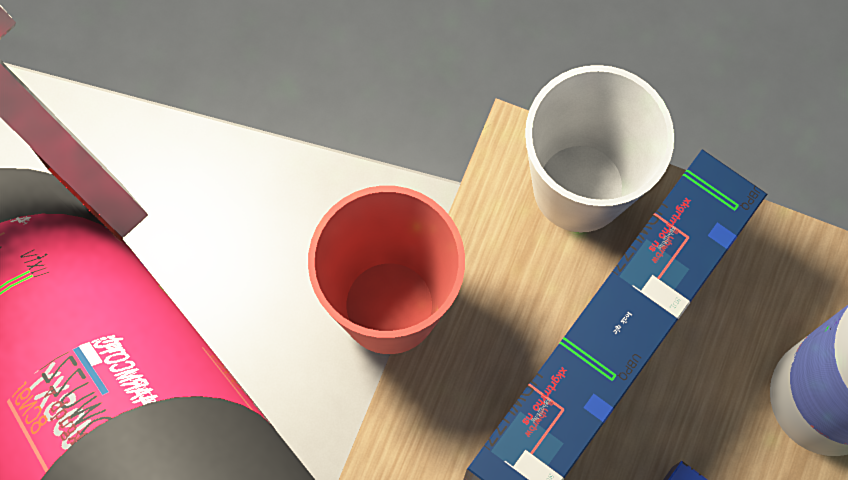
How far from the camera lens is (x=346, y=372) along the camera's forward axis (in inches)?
28.73

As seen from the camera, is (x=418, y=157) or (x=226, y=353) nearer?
(x=226, y=353)

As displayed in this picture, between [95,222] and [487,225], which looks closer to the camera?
[95,222]

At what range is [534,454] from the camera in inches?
25.14

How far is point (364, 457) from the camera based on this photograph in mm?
718

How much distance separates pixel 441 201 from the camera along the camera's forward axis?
29.68 inches

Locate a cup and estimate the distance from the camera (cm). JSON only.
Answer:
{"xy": [596, 145], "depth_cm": 75.4}

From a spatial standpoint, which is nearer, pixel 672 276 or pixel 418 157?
pixel 672 276

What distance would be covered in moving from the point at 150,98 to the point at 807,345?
939 millimetres

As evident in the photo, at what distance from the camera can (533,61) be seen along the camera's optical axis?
148.5cm

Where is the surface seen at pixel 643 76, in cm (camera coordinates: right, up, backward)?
(22.3, 16.6, -148.1)

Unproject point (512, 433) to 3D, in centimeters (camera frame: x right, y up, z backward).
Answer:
(3.9, -8.5, -64.1)

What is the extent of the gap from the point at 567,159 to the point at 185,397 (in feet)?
1.391

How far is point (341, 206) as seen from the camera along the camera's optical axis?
655 millimetres

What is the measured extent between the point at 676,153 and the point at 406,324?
0.784m

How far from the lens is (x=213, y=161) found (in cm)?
75.8

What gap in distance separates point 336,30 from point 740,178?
872 mm

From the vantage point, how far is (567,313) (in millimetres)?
738
